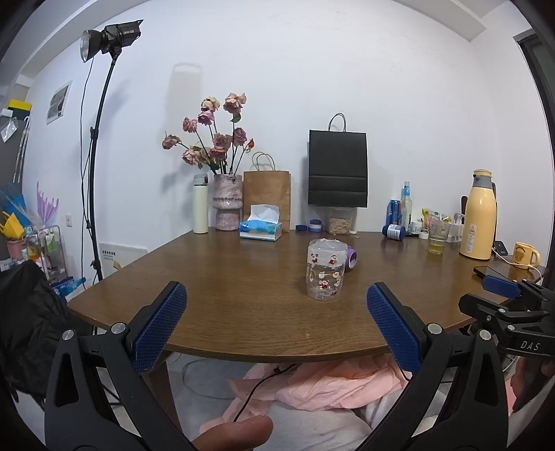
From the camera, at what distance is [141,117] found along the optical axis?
91.1 cm

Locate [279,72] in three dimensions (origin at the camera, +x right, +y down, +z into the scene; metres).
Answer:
(0.019, -0.739, 0.882)

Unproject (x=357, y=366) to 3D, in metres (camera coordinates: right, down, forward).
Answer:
(0.131, 0.233, 0.266)

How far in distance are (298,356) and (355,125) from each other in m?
1.01

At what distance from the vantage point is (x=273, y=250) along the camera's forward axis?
0.62m

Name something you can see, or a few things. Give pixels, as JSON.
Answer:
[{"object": "clear printed cup", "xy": [326, 270]}]

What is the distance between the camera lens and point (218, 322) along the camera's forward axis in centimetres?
25.9

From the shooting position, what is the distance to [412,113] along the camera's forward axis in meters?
0.90

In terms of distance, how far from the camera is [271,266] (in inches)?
19.35

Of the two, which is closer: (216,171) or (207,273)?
(207,273)

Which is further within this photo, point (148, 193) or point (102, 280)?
point (148, 193)

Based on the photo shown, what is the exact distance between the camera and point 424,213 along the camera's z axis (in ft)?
3.06

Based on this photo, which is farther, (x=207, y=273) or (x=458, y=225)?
(x=458, y=225)

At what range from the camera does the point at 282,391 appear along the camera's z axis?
0.877 ft

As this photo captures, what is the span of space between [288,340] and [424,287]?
1.040 ft

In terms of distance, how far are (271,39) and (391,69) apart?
0.70 m

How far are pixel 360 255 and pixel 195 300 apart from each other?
0.48 metres

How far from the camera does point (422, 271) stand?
0.44 metres
